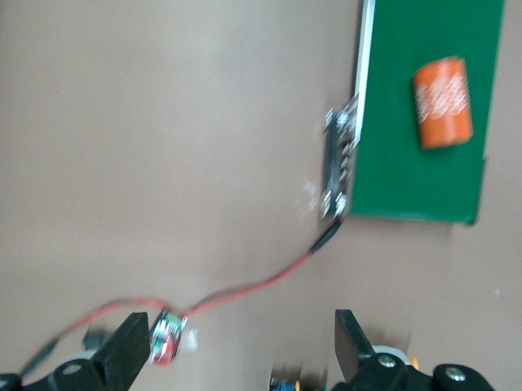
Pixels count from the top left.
Relative to the jaws, the side-to-side position of the orange cylinder at pixel 441,81 is 19 cm to the right.
The approach depth from the fingertips to the orange cylinder at pixel 441,81 is about 17 cm.
In the wrist camera frame, the gripper points at the orange cylinder at pixel 441,81 by going up.
